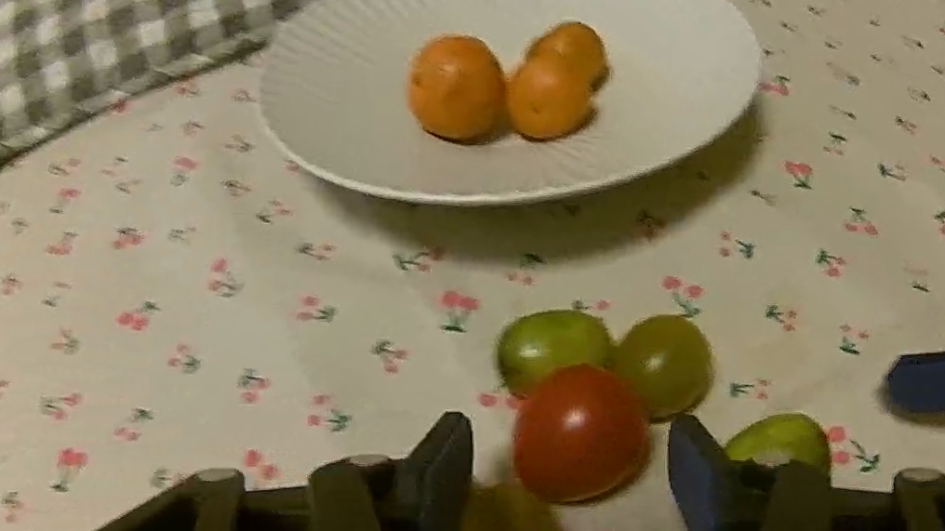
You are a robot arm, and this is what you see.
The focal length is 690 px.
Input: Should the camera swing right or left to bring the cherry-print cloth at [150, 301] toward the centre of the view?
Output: left
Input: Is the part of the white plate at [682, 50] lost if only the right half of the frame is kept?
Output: no
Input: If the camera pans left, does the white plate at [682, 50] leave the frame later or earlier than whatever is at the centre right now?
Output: earlier
